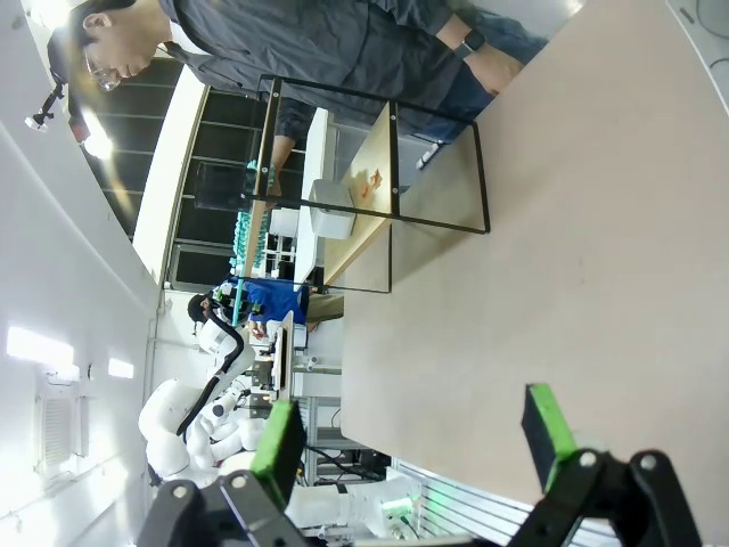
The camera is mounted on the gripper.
Could you estimate how far pixel (355, 223) is from the camera (meters)?
=> 0.68 m
distance camera pixel (155, 370)
Measure in meters.
=> 4.75 m
Say the depth of pixel (587, 63). Measure in meters.
=> 0.41 m
How far away from the viewer does pixel (284, 465) sit (meters)?
=> 0.11 m
